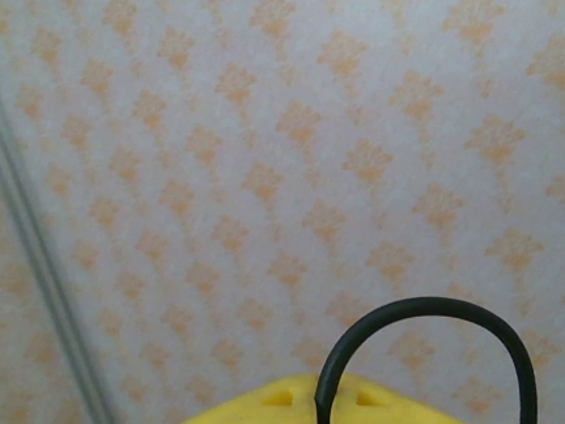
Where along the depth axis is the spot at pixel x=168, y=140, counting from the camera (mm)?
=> about 704 millimeters
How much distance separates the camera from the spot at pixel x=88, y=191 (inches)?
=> about 31.6 inches
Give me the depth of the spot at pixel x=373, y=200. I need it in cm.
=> about 59.0 centimeters
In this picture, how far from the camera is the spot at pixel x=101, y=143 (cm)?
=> about 76.1 centimeters
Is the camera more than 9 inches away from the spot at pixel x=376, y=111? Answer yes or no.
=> yes
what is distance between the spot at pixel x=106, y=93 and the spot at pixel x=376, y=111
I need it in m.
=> about 0.389 meters
